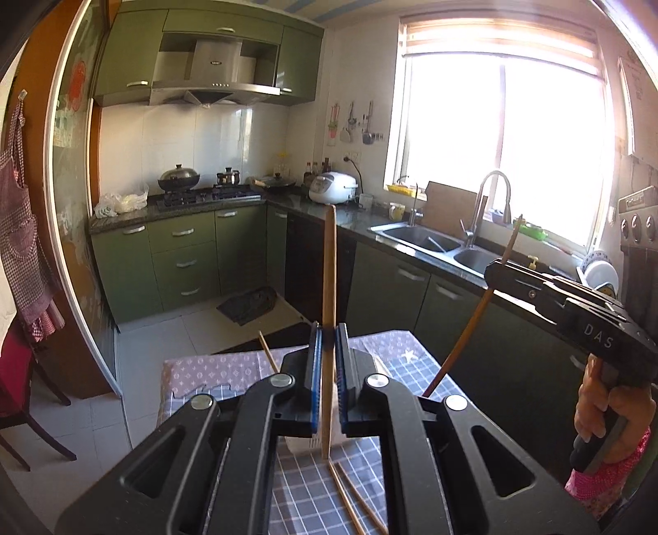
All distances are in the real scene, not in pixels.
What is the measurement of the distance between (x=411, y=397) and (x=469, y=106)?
168.1cm

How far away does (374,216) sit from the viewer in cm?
149.2

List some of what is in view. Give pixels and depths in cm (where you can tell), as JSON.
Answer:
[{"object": "pale wooden chopstick", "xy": [330, 255]}, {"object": "dark red chair", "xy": [16, 383]}, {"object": "darker chopstick", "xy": [464, 338]}, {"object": "double sink", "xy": [435, 245]}, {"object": "table", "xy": [193, 371], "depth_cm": 44.9}]

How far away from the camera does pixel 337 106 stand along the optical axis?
1.74 meters

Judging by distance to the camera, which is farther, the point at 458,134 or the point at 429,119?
the point at 429,119

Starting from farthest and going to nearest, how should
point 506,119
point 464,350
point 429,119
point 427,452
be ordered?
point 429,119, point 506,119, point 464,350, point 427,452

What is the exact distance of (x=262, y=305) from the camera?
1.91 m

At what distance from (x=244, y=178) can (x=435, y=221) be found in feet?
5.37

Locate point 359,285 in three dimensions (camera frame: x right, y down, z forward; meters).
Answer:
(0.158, 0.079, 1.233)

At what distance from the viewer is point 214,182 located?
1916 mm

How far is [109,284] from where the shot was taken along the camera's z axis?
3.876 feet

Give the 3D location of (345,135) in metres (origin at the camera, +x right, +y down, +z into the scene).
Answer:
(0.145, -1.033, 1.761)

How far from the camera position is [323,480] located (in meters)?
0.28

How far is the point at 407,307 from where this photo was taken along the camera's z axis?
3.388 feet

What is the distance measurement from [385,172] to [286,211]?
0.71 metres

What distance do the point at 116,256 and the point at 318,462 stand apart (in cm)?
159.2

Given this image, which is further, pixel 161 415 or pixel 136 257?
pixel 136 257

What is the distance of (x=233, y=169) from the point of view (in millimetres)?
1988
